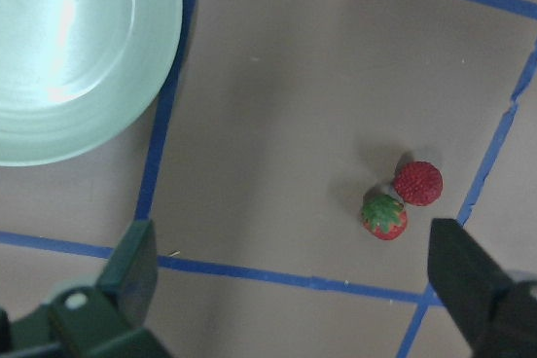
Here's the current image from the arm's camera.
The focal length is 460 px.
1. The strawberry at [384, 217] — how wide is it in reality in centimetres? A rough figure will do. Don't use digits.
three centimetres
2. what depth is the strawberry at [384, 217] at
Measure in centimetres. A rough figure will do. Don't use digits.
thirty-one centimetres
